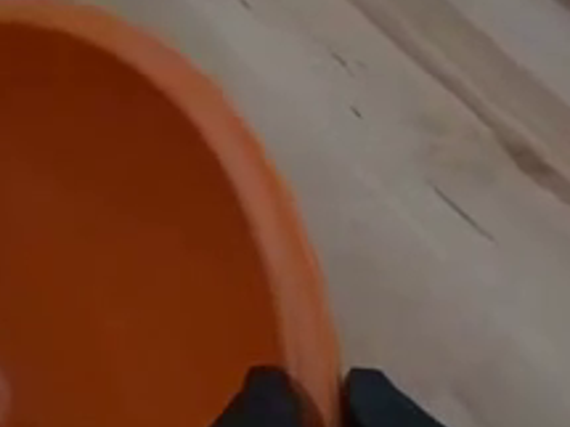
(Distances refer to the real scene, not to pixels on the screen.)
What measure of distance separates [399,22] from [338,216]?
3.10 inches

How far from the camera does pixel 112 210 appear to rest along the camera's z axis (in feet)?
0.549

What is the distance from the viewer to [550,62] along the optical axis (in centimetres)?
28.7

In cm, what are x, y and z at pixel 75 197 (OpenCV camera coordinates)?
(-4.3, -0.3, 17.2)

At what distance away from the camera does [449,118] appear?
281 mm

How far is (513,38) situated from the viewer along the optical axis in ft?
0.965

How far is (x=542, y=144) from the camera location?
273 mm

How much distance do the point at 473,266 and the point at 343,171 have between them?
0.051 meters

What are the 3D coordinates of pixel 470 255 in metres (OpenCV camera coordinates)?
(0.054, 0.013, 0.257)

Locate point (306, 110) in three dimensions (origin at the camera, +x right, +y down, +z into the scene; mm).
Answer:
(6, -34, 289)

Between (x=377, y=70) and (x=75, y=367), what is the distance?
0.160m

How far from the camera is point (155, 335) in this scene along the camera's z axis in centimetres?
16.4

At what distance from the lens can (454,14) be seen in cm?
30.2

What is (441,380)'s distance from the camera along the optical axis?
0.239 metres

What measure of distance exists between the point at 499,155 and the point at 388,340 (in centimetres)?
7.1

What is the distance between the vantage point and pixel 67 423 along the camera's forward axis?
0.580 ft
